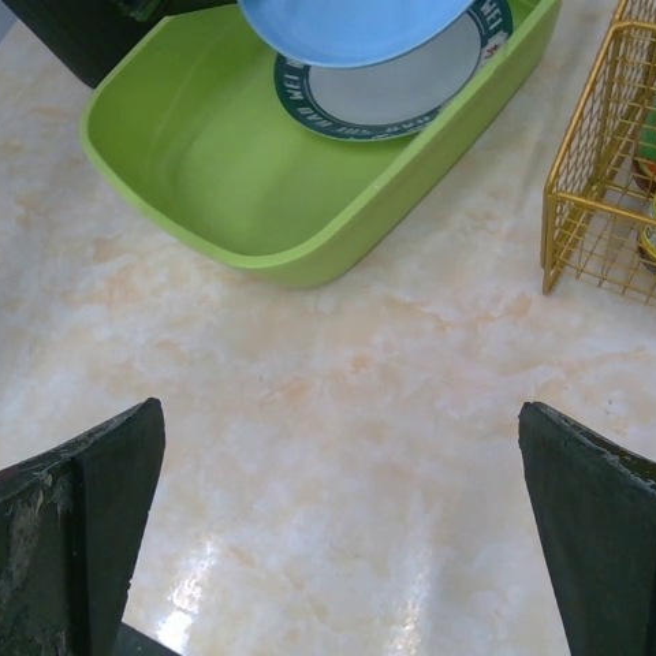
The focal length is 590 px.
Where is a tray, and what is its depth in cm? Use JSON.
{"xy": [280, 198], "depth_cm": 47.9}
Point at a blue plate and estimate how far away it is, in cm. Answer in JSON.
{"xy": [328, 33], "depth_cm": 39.9}
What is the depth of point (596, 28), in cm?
47.2
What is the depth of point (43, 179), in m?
0.574
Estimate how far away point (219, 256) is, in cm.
36.9
